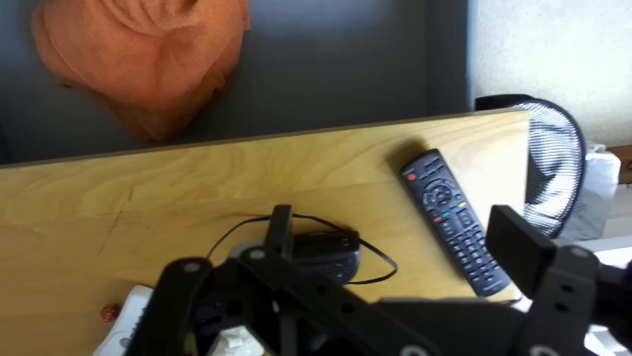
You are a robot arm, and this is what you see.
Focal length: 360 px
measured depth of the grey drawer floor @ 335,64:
60.7 cm.
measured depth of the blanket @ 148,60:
46.9 cm.
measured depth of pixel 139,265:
45.2 cm.
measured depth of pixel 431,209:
42.7 cm.
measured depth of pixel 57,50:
48.4 cm.
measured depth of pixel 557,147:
86.6 cm.
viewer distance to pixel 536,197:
91.2 cm.
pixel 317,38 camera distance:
59.1 cm.
